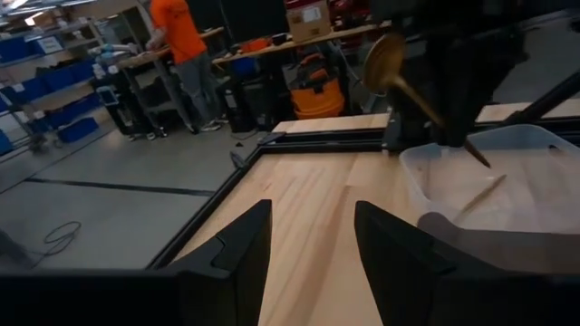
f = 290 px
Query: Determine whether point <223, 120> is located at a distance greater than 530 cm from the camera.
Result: No
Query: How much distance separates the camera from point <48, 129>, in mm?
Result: 4676 mm
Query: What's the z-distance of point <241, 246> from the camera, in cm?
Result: 6.9 cm
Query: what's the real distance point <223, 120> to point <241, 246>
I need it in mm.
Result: 3755 mm
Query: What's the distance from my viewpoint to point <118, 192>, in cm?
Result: 287.7 cm
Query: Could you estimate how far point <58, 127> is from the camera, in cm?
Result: 474.2 cm
